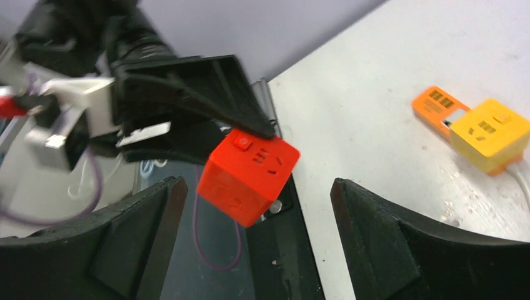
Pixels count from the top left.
(1) Suppose a depth sensor read the red plug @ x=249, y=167 as exactly as far away as the yellow cube adapter, and the reading for the yellow cube adapter was accurate. Was the reading for the red plug too high or too low?
A. too high
B. too low
Solution: A. too high
(2) If the red plug and the yellow cube adapter were lined up directly in front of the lens without changing how far each is from it, which would stay fully visible, the red plug or the yellow cube adapter?
A. the yellow cube adapter
B. the red plug
Solution: B. the red plug
(3) To pass between the yellow cube adapter and the red plug without going around either, which side of the yellow cube adapter should the fingers skim past, left or right?
A. right
B. left
Solution: B. left
(4) To get the yellow cube adapter out of the picture by the longest sideways route, do I slide it left or right?
A. left
B. right
Solution: A. left
